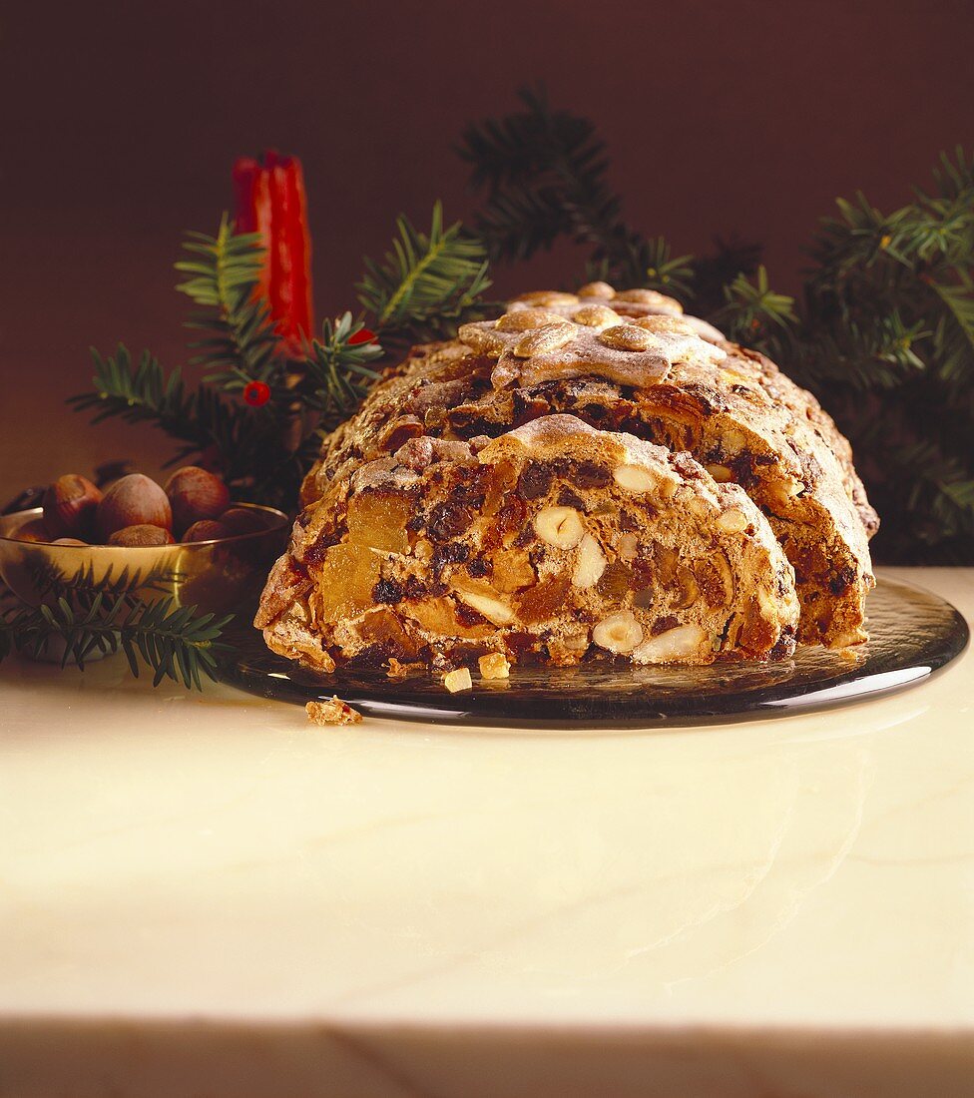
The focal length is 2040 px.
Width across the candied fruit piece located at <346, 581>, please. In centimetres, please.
1.5 centimetres.
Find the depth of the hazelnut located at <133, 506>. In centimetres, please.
57.6 centimetres.
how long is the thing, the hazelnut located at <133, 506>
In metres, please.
0.021 metres.
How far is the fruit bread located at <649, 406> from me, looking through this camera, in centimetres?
56.0 centimetres.
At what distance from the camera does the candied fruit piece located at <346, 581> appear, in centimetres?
54.1 centimetres.
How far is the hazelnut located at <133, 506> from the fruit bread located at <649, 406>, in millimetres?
148 millimetres.
